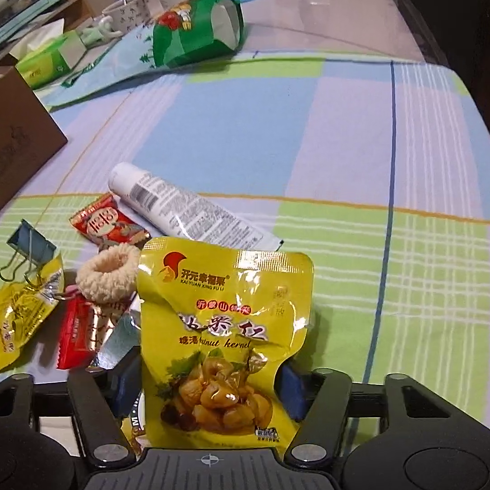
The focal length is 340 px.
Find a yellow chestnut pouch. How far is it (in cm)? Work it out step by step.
Location: (224, 316)
Edge pixels: (141, 339), (293, 354)
Span in the image = √((293 - 141)² + (354 - 339)²) = 153 px
Real span ≈ 6.0 cm
Distance from the camera = focal length · real span / span in the image = 340 · 6.0 / 153 = 13.3 cm
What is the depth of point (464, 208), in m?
0.183
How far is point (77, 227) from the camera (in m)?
0.256
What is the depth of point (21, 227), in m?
0.237
